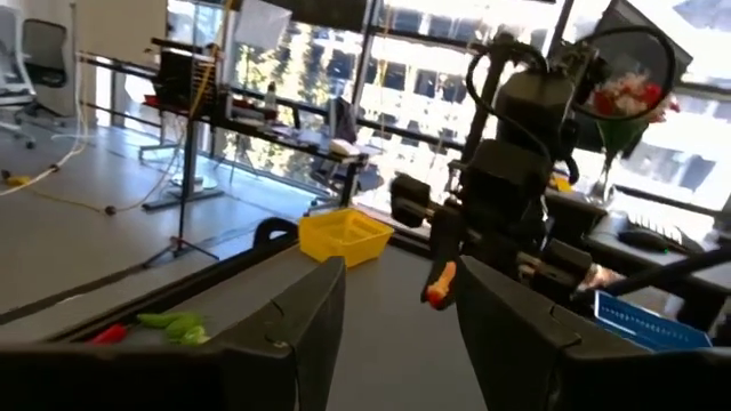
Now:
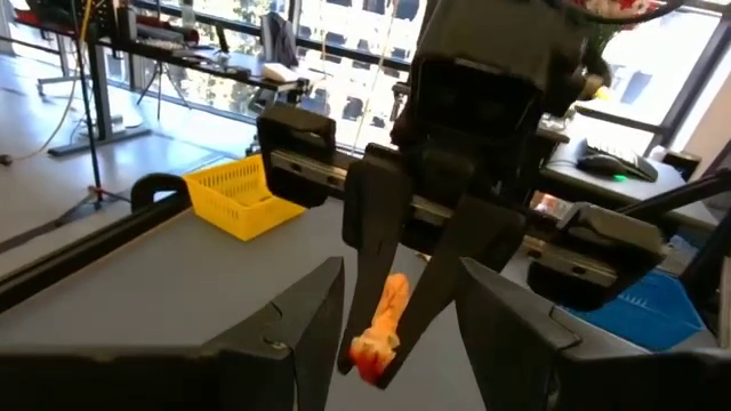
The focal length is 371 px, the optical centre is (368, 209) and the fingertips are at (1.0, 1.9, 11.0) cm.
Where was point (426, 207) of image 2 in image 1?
[473, 233]
